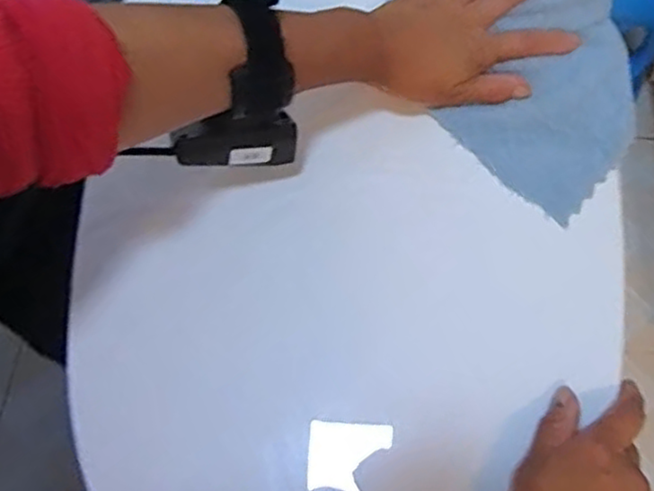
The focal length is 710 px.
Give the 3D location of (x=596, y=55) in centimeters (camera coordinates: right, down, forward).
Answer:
(18.8, -13.2, 46.4)

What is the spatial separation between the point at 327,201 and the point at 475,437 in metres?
0.169

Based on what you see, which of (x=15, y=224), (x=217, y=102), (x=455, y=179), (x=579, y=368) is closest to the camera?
(x=217, y=102)

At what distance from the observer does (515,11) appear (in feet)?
1.499

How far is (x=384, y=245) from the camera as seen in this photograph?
45.2 centimetres

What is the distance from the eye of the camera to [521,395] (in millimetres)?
410

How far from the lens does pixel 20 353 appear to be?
2.929ft

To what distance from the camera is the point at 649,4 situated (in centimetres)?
76.6

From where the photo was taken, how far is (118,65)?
311 mm

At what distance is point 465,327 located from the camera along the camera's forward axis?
43.1 cm

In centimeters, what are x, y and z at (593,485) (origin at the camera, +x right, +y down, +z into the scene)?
(13.1, 11.7, 34.6)

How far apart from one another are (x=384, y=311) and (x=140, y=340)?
0.148 metres

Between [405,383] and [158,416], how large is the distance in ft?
0.479

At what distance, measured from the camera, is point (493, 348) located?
1.390 feet

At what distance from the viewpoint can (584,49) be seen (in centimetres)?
46.4

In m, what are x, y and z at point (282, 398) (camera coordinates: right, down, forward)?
(-0.025, 0.090, 0.442)

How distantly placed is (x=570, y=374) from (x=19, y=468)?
0.667m

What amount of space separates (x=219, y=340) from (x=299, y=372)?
54mm

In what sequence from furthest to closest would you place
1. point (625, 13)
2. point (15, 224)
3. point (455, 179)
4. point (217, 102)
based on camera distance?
1. point (625, 13)
2. point (15, 224)
3. point (455, 179)
4. point (217, 102)

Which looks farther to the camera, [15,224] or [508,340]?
[15,224]

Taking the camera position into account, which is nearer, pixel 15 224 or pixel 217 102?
pixel 217 102

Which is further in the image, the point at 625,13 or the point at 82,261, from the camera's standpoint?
the point at 625,13

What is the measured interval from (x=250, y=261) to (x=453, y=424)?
0.525 ft
